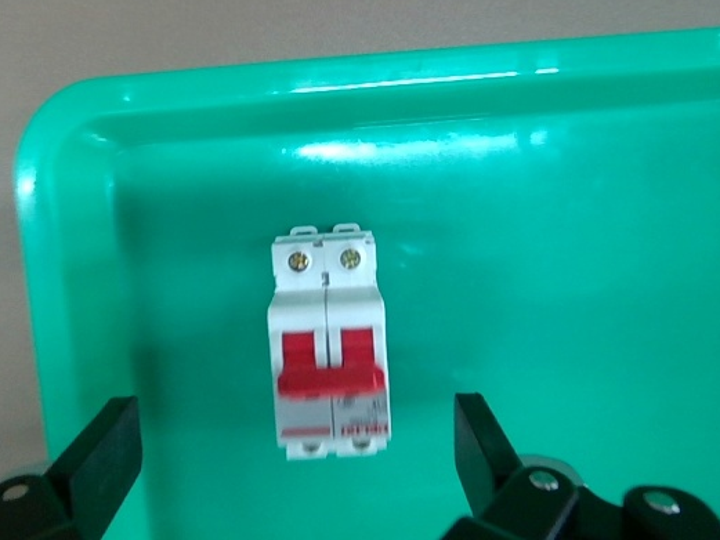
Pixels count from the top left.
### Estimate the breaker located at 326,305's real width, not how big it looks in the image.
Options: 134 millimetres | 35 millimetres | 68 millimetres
35 millimetres

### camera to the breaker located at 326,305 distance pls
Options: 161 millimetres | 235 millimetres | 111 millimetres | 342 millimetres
161 millimetres

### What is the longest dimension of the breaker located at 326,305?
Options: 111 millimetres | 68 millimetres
68 millimetres

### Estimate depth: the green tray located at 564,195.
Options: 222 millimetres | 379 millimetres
222 millimetres

